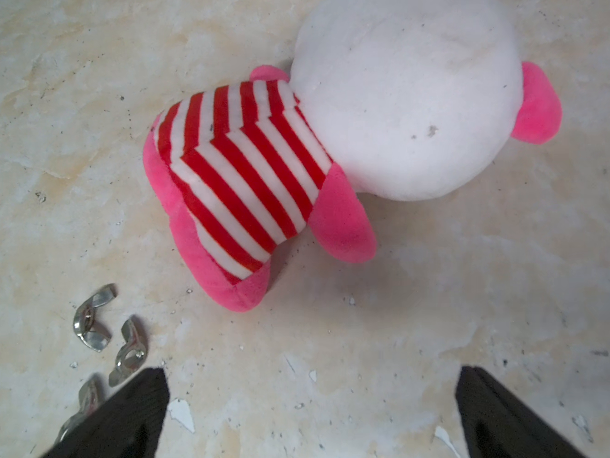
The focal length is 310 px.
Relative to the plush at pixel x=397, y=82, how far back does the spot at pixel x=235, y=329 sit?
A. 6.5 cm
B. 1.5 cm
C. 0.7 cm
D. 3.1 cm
A. 6.5 cm
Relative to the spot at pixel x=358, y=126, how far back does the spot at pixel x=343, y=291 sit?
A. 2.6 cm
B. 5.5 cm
B. 5.5 cm
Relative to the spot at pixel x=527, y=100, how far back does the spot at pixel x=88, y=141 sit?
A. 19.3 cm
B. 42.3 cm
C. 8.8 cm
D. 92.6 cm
C. 8.8 cm
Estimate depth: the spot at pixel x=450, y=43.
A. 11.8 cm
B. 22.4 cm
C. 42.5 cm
A. 11.8 cm
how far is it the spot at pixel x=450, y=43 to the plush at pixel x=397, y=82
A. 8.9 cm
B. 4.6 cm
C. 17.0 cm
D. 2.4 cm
D. 2.4 cm
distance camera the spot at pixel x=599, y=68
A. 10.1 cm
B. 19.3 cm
B. 19.3 cm
